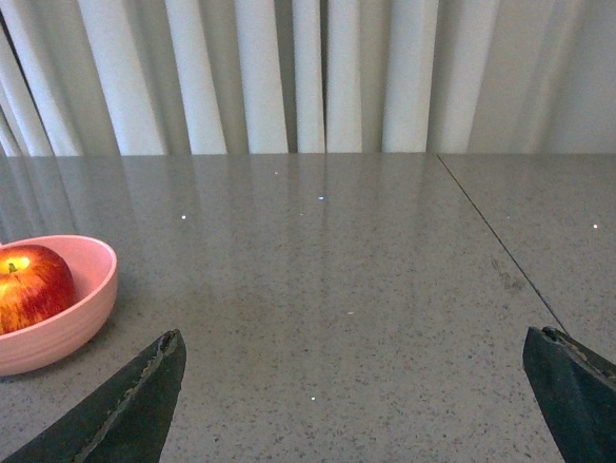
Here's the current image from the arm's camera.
**Question:** Looking at this photo, what's the depth of the point at (204, 97) in cm?
**Answer:** Looks like 68.6 cm.

**Question:** Looking at this photo, what's the depth of the point at (420, 7) in cm?
**Answer:** Looks like 60.9 cm.

**Question:** Looking at this photo, what's the depth of the point at (403, 218) in cm?
**Answer:** Looks like 50.6 cm.

**Question:** Looking at this photo, what's the depth of the point at (449, 155) in cm?
**Answer:** Looks like 69.7 cm.

**Question:** Looking at this photo, what's the depth of the point at (93, 229) in cm?
**Answer:** Looks like 49.6 cm.

**Question:** Looking at this photo, what's the depth of the point at (594, 99) in cm?
**Answer:** Looks like 70.0 cm.

**Question:** Does the point at (266, 169) lie beyond 100 cm of the camera?
**Answer:** nope

